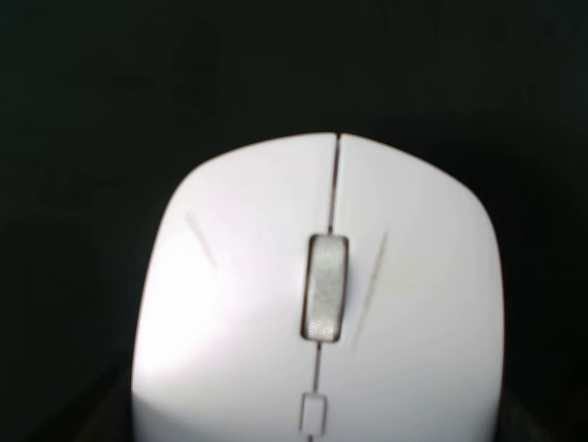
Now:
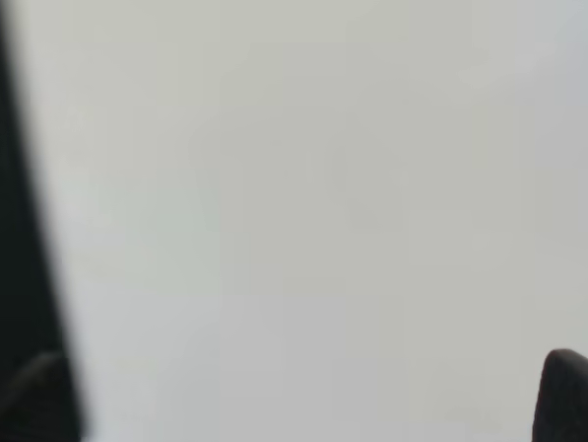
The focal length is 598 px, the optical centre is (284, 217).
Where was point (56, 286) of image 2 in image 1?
out of view
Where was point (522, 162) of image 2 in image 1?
out of view
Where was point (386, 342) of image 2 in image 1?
out of view
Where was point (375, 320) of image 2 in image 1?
out of view
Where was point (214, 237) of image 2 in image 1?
out of view
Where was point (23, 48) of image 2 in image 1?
out of view
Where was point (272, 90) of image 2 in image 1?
out of view
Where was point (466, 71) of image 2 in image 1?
out of view
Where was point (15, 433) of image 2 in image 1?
on the gripper
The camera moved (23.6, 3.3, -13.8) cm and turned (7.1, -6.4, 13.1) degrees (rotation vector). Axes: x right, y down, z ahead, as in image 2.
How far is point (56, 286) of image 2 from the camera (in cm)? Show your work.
Match in image 1: out of view, so can't triangulate
Depth by eye ≈ 27.2 cm
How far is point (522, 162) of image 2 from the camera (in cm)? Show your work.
Match in image 1: out of view, so can't triangulate
Depth by eye ≈ 25.3 cm
